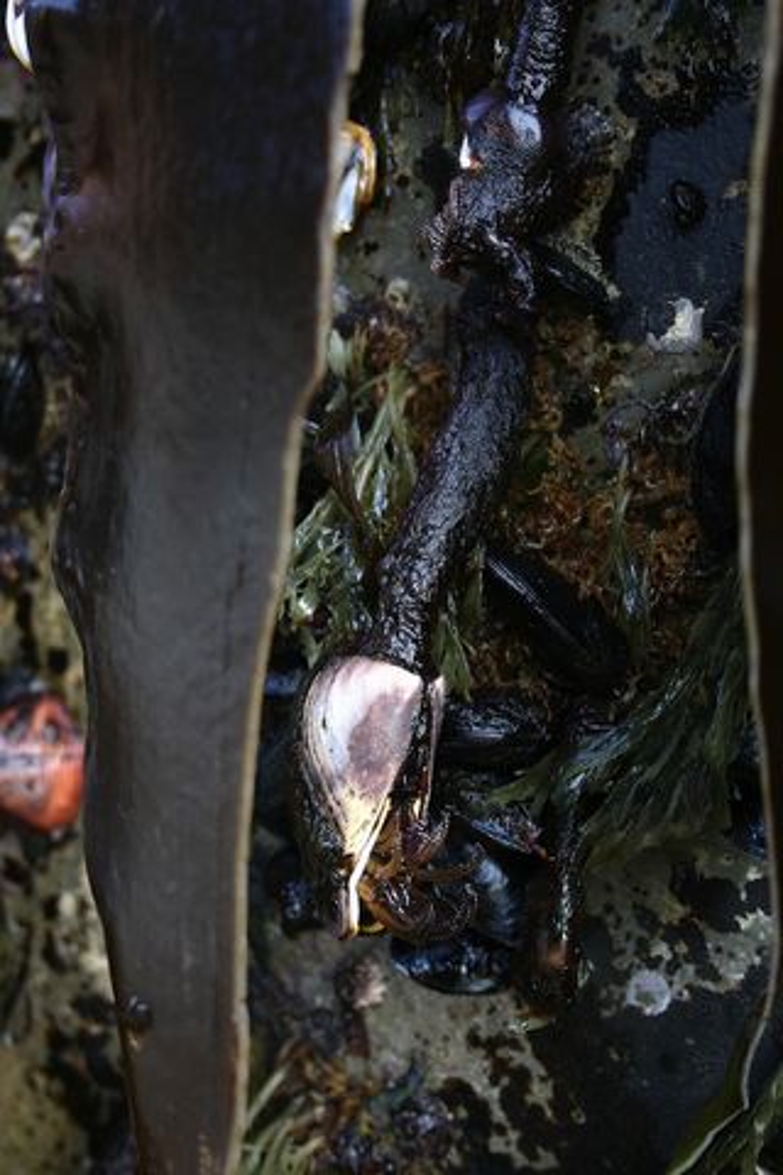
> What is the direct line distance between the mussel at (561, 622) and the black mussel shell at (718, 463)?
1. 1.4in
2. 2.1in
1.
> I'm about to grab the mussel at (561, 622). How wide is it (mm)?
13mm
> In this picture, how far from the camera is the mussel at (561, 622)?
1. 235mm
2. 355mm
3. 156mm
2.
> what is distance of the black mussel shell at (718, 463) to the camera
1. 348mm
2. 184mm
1.
